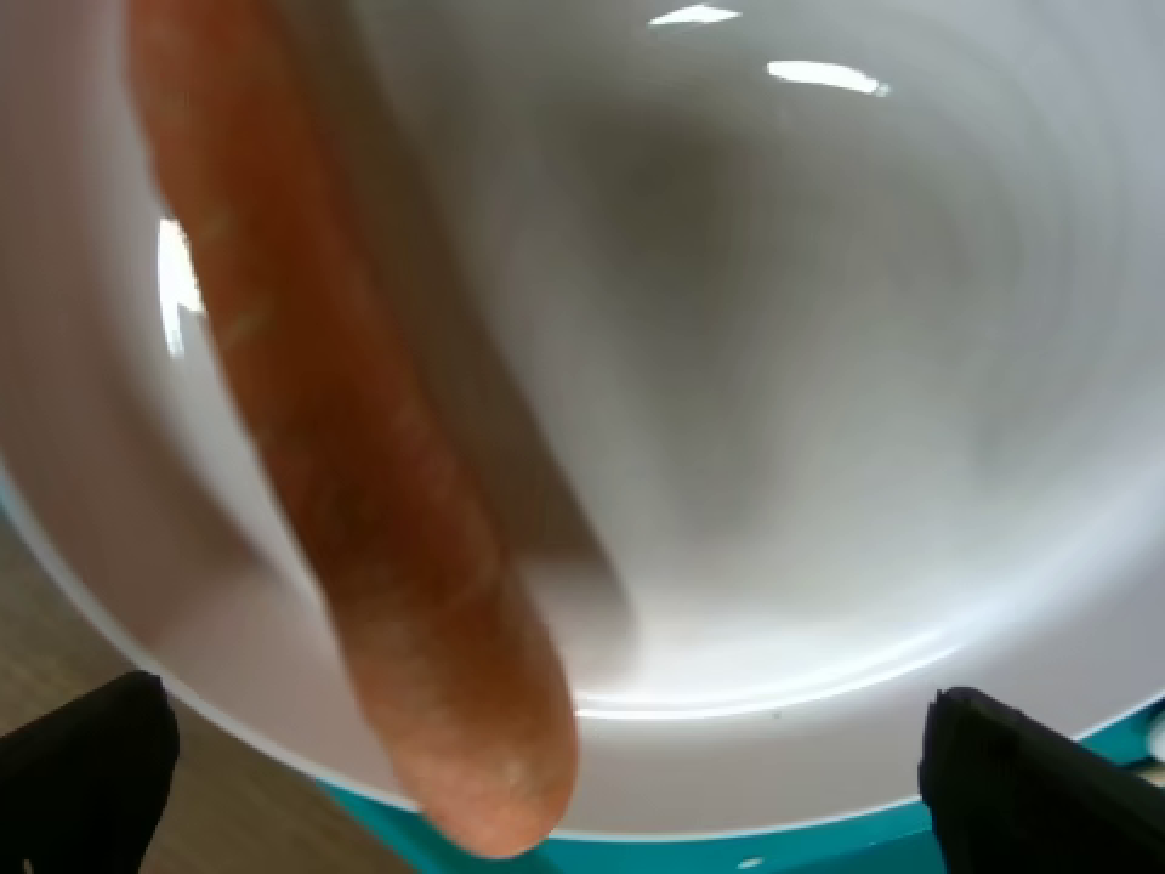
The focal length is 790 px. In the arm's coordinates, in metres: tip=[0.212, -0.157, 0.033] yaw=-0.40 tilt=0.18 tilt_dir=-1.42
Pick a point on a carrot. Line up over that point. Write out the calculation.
Carrot: pixel (442, 639)
Going straight down, the gripper lands at: (531, 590)
Offset right in the image ≈ -0.012 m
Offset up in the image ≈ 0.000 m
Image right, in the arm's axes = (cos(yaw), sin(yaw)) = (cos(-0.40), sin(-0.40)) = (0.921, -0.389)
Image up, in the arm's axes = (-sin(yaw), cos(yaw)) = (0.389, 0.921)
Move = offset right × image right + offset up × image up = -0.012 × (0.921, -0.389) + 0.000 × (0.389, 0.921) = (-0.011, 0.005) m
Goal = tip + move = (0.212, -0.157) + (-0.011, 0.005) = (0.201, -0.152) m
Length of the move = √((-0.011)² + 0.005²) = 0.012 m
Already lined up (within 0.02 m)? 0.012 < 0.02, so yes
